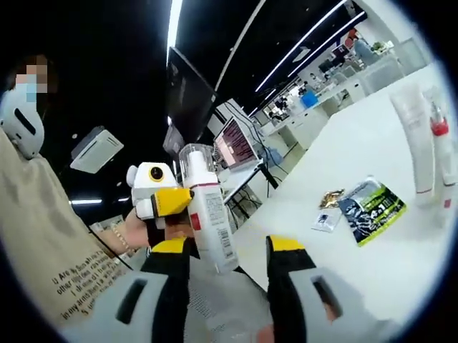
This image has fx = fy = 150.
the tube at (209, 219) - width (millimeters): 31
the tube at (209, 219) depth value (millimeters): 117
